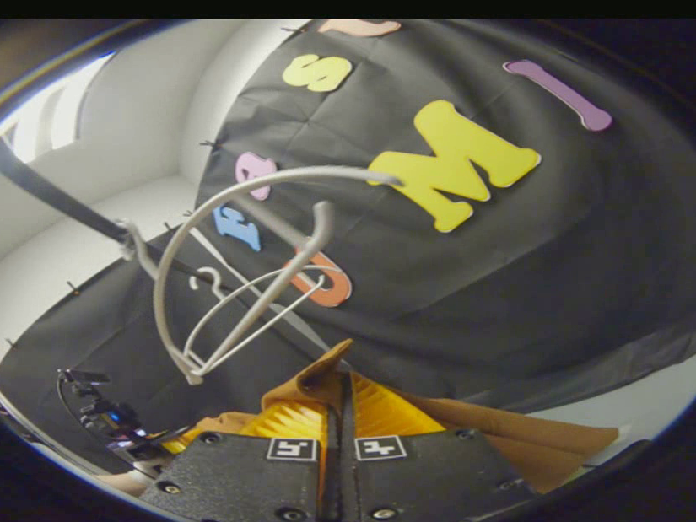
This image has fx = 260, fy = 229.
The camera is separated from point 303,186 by 785 mm.
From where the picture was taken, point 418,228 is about 691 mm away.
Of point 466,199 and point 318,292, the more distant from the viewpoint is point 318,292.
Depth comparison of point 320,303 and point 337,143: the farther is point 320,303.
